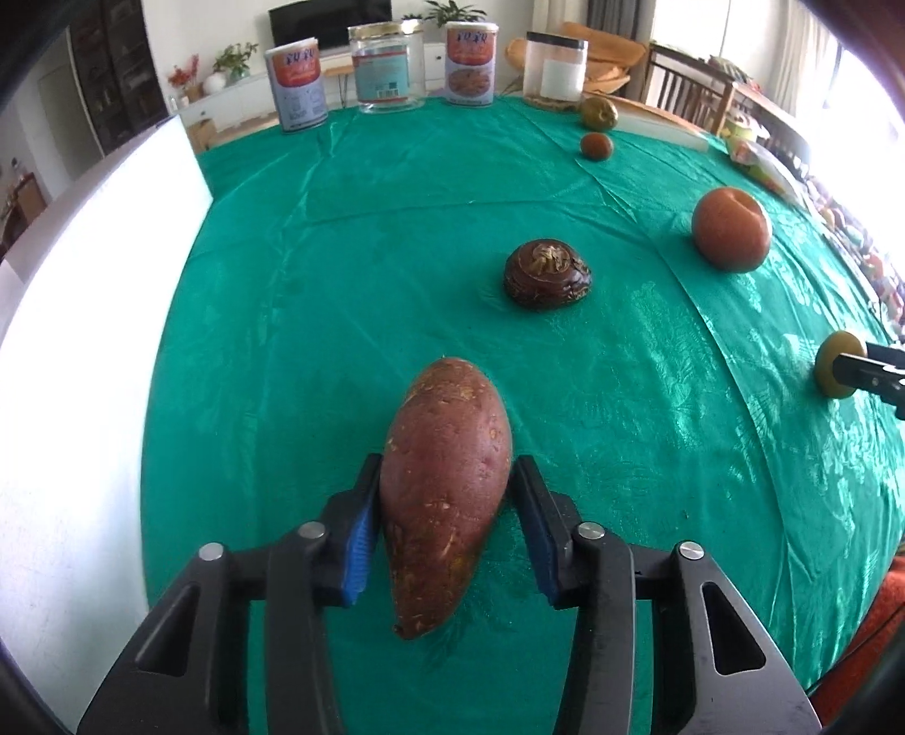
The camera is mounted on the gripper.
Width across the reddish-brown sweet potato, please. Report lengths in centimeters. 3.4 cm.
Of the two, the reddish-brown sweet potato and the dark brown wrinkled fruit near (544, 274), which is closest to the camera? The reddish-brown sweet potato.
